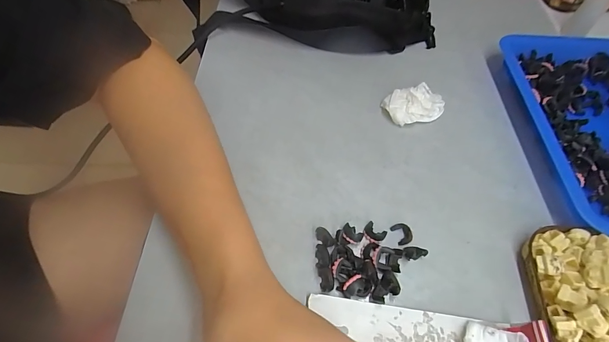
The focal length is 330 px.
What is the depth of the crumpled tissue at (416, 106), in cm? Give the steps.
Edge pixels: (386, 110), (441, 96)
Actual span: about 5.2 cm
Span in the image = sqrt((441 - 386)^2 + (110 - 96)^2) = 57 px
Distance = focal length * actual span / span in the image = 330 * 5.2 / 57 = 30.1 cm
